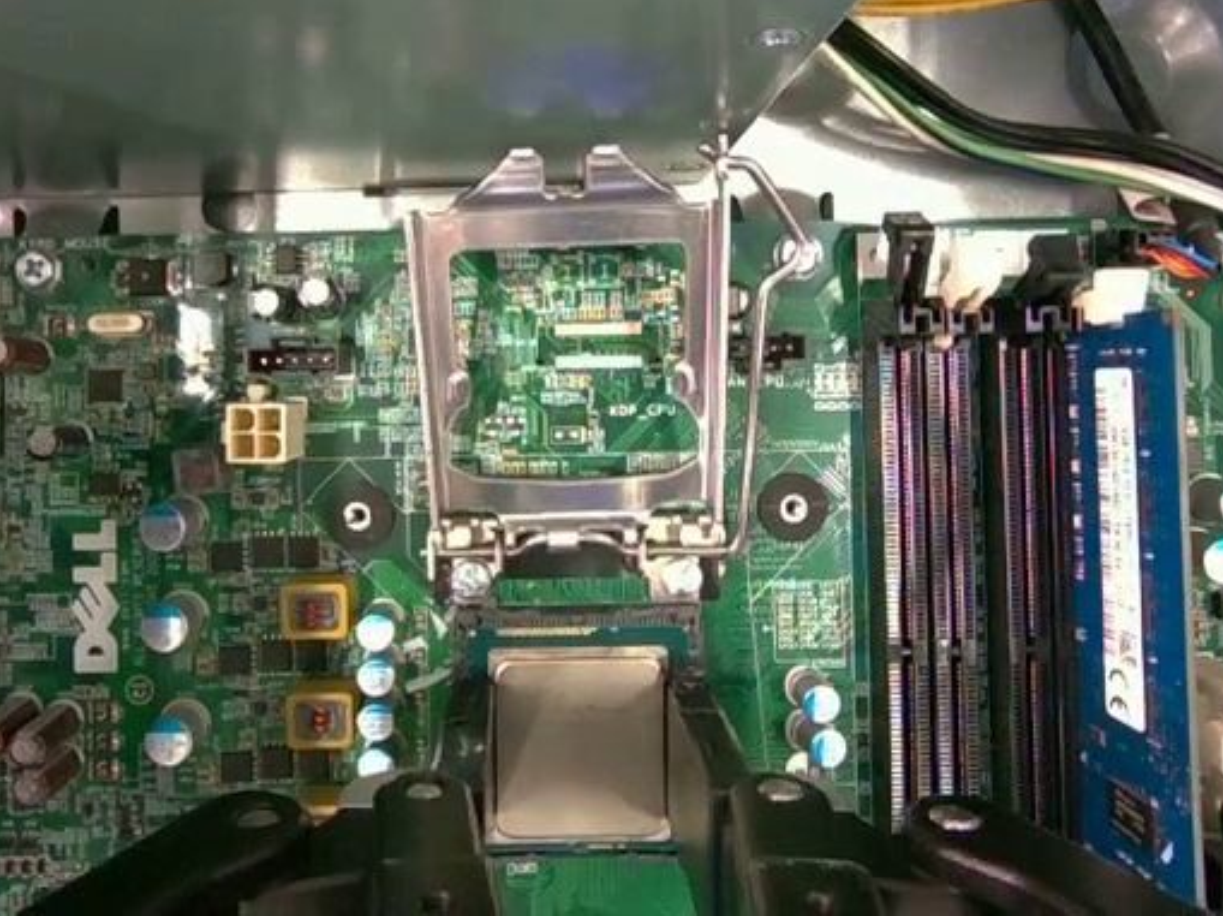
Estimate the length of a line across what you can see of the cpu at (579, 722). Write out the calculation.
True size ≈ 3.3 cm
Edge pixels: (579, 647), (579, 842)
Apparent size = 842 - 647 = 195 px
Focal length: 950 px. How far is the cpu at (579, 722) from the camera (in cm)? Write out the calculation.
Distance = focal length × true size / apparent size = 950 × 3.3 / 195 = 16.1 cm
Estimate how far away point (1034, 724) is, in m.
0.16
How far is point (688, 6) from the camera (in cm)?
9.0
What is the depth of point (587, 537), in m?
0.16
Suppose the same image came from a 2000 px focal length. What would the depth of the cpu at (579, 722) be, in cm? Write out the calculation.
Distance = focal length × true size / apparent size = 2000 × 3.3 / 195 = 33.8 cm
